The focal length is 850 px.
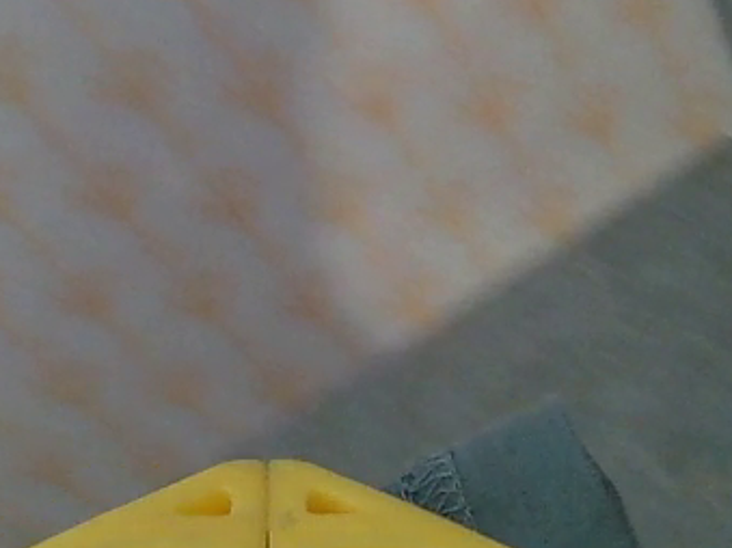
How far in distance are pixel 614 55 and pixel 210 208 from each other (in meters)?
0.345

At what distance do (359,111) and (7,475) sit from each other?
0.457 metres

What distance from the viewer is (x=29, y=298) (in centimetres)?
66.6

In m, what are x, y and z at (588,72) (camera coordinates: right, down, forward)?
(0.177, -0.163, 0.686)

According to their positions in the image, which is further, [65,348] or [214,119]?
[65,348]

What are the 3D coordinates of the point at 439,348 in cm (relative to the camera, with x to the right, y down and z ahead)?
(6.1, 6.2, 75.1)

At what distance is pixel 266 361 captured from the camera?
2.486 ft

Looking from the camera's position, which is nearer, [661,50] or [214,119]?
[214,119]

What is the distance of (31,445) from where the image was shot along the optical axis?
29.26 inches

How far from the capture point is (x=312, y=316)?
74.4 cm

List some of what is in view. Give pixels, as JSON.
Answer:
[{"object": "t-shirt", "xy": [523, 490]}]

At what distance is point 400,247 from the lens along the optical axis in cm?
73.0

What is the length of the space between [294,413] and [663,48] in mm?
445

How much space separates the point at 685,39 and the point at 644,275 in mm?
192

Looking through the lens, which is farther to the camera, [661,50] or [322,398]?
[322,398]

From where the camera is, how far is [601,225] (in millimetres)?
752

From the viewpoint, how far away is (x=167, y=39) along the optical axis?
1.910 feet

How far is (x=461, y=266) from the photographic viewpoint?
757 millimetres
